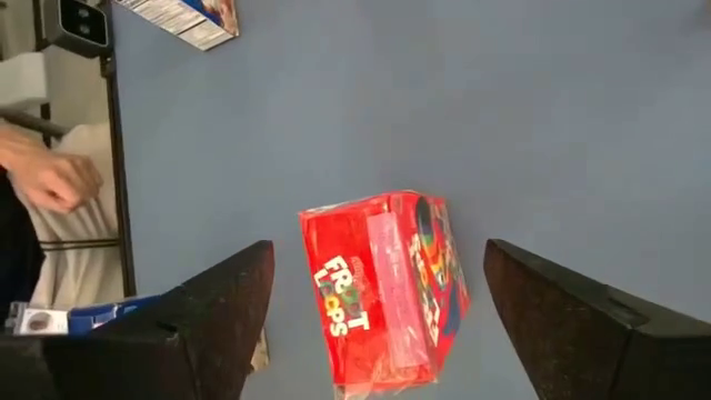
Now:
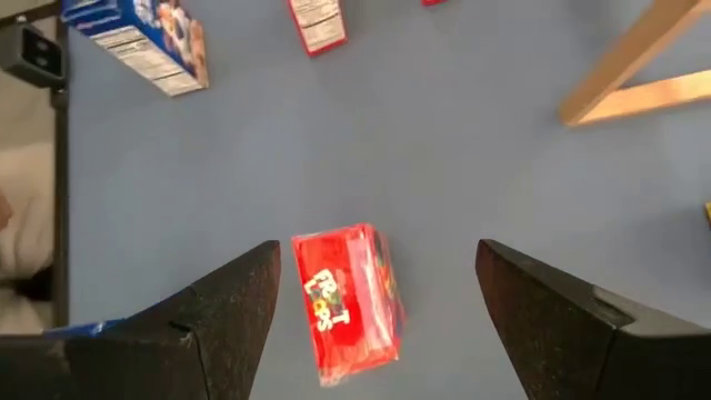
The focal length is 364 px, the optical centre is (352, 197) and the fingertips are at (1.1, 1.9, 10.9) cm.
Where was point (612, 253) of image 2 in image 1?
out of view
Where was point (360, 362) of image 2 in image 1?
[385, 382]
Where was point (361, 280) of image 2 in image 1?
[384, 271]
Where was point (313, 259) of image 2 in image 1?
[324, 242]
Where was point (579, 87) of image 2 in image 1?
out of view
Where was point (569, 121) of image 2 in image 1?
out of view
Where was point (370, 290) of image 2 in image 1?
[396, 284]
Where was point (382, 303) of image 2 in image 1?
[416, 301]
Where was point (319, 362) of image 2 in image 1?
[334, 375]
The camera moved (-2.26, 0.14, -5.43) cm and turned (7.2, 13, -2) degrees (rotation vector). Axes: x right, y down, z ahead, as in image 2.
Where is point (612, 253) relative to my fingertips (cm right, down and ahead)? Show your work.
Match in image 1: out of view, so can't triangulate
Depth by eye ≈ 28.0 cm
Right of the camera ≈ 20.4 cm
Down from the camera ≈ 4.4 cm
Offset = (right, down, depth) - fingertips = (20.4, 4.4, 28.0) - (1.1, 1.9, 10.9) = (19.3, 2.5, 17.1) cm
Would the fingertips close on that exact spot? no
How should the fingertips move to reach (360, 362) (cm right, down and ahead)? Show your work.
Match in image 1: (385, 382)
Lens distortion: small
Without the rotation = (385, 382) rotated by (-7.2, -13, 2) degrees = (293, 445)
Shift in y = 445 - 362 = 83 px
Pixels from centre = 445 - 197 = 248 px
Depth = (focal length * move down - pixels from centre * move ahead) / shift = (364 * 0.14 - 248 * (-5.43)) / 83 = (50.96 - (-1346.64)) / 83 = 1397.6 / 83 = 16.8 cm
Right of the camera = (x - centre x) * depth / focal length = (360 - 352) * 16.8 / 364 = 0.4 cm
Down from the camera = (y - centre y) * depth / focal length = (362 - 197) * 16.8 / 364 = 7.6 cm
Offset = (right, down, depth) - fingertips = (0.4, 7.6, 16.8) - (1.1, 1.9, 10.9) = (-0.7, 5.7, 5.9) cm
Would the fingertips close on that exact spot? no
